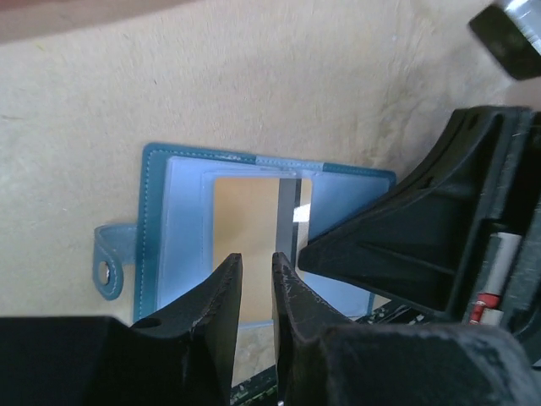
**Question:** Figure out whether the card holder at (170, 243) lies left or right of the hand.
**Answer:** left

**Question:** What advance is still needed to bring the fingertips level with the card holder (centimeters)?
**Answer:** 2.1

